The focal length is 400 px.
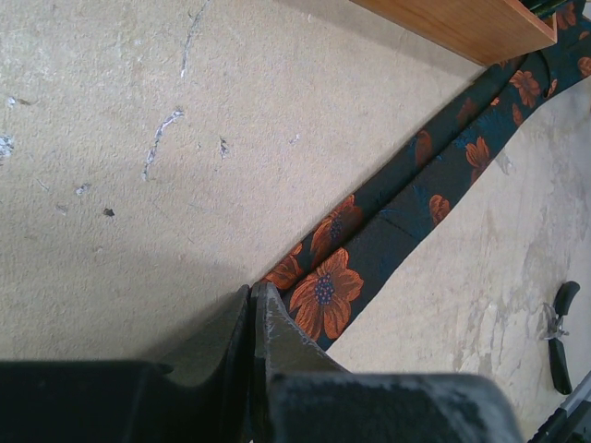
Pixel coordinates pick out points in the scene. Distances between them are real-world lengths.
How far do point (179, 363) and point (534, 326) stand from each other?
0.389m

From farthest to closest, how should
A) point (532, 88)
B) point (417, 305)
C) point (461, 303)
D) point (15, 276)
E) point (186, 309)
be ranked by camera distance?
point (532, 88) > point (461, 303) > point (417, 305) > point (186, 309) > point (15, 276)

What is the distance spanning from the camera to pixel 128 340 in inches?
4.78

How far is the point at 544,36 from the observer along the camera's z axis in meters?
0.266

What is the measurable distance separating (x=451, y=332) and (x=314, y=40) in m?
0.199

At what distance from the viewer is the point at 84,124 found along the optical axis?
11.5 centimetres

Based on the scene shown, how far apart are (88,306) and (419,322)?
0.611ft

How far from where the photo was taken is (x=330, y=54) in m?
0.191

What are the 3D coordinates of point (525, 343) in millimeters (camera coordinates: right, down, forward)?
(203, 108, 357)

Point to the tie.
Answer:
(425, 175)

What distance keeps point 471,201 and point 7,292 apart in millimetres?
280

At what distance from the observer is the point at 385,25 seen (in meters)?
0.225

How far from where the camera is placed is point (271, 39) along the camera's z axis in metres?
0.166

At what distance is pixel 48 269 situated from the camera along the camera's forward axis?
0.350ft

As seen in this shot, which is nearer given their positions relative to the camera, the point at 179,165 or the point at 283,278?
the point at 179,165

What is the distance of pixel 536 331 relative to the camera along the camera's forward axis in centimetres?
37.8

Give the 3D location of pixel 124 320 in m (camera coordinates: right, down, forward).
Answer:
(-0.054, 0.031, 0.121)

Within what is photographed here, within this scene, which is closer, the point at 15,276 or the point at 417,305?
the point at 15,276
